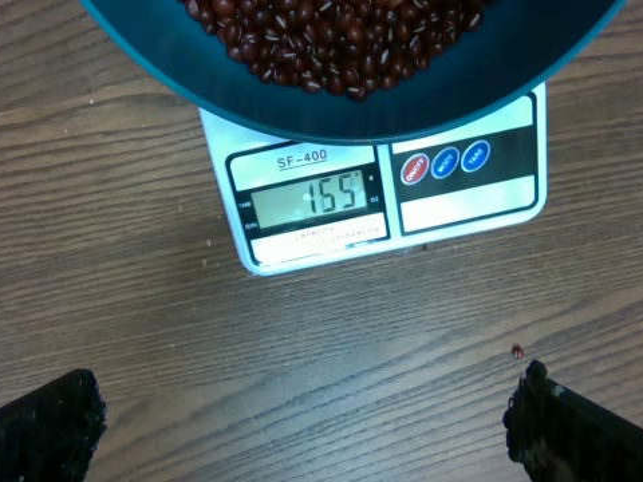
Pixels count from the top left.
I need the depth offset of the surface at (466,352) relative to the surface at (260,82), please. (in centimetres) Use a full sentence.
Behind the surface at (260,82), at a greater camera distance, sits the surface at (466,352), by 8.5 centimetres.

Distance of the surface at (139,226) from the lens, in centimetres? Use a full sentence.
The surface at (139,226) appears at a camera distance of 22.2 centimetres.

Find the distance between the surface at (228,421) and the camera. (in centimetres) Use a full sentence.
Judging by eye, the surface at (228,421) is 24.9 centimetres from the camera.

